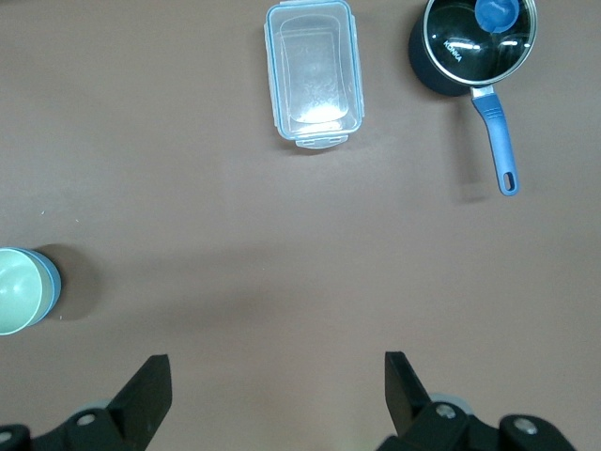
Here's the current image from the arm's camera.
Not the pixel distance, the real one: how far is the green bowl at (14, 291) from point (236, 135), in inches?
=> 18 inches
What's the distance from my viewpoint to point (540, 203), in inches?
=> 25 inches
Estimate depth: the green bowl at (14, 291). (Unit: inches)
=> 24 inches
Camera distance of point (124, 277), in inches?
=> 25 inches
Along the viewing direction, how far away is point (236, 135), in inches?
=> 24 inches
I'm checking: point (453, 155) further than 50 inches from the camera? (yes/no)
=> no
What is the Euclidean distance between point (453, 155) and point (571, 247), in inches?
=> 11 inches
